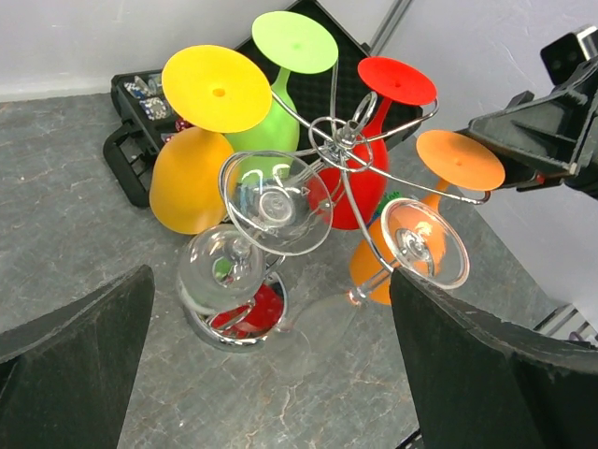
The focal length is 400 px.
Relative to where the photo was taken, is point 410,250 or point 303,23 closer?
point 410,250

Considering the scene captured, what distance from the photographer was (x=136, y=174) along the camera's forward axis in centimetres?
58.7

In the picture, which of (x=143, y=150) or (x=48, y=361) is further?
(x=143, y=150)

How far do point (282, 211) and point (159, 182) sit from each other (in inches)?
6.97

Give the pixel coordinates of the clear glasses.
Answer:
(277, 201)

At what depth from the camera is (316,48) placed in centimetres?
34.4

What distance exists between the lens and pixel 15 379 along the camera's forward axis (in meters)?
0.067

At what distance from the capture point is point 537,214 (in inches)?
32.98

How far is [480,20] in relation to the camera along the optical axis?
82.7 cm

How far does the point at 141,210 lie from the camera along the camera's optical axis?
1.906ft

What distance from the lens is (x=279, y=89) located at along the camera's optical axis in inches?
15.00

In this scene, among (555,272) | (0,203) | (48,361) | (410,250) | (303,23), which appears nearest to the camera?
(48,361)

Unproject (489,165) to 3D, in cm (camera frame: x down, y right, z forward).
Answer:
(-4.9, 15.5, 33.8)

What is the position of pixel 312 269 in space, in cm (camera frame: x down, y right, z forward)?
(7.2, 2.0, 64.1)

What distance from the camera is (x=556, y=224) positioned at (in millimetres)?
817

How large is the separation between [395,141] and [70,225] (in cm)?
51.3

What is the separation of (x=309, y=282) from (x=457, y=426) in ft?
1.741

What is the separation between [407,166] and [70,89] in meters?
0.667
